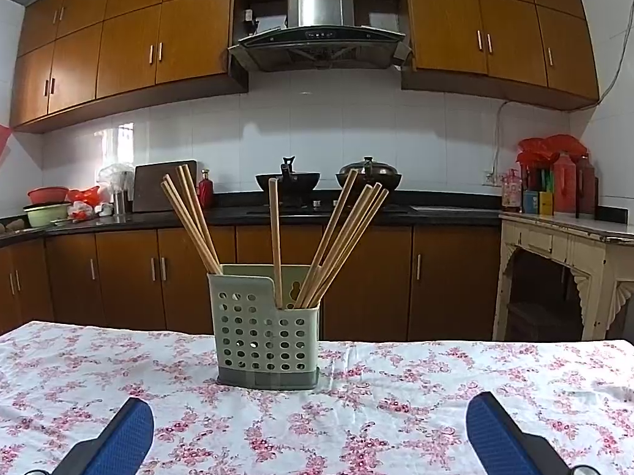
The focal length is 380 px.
Does the grey-green perforated utensil holder seen at (265,346) measure less than 30 centimeters in width?
yes

Given the location of the cream wooden sideboard seen at (612,258), what camera-frame translation (left/right, up/down, forward/back) would bring the grey-green perforated utensil holder seen at (265,346) to it? (Unit: cm)
right: 79.4 centimeters; up: 14.3 centimeters; forward: 27.2 centimeters

